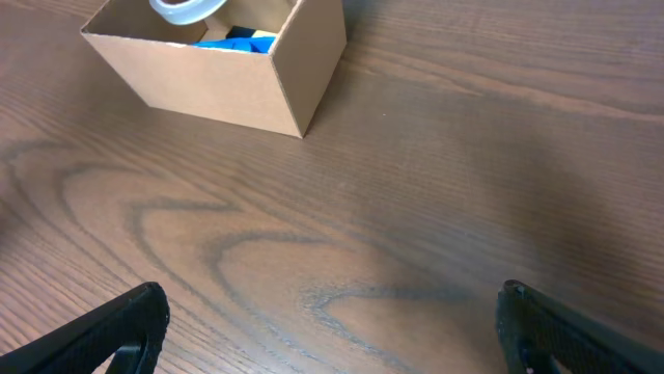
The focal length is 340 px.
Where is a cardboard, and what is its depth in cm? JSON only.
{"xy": [254, 89], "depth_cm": 27.6}
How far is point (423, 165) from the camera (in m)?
0.287
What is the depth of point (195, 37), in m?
0.408
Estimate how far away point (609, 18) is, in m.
0.330
